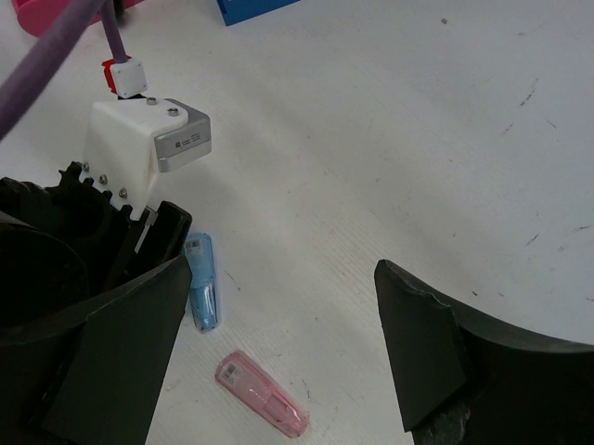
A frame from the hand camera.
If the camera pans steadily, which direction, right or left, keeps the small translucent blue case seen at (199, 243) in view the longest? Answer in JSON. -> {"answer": "left"}
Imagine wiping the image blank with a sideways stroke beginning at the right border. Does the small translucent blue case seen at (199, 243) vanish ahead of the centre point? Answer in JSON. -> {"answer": "no"}
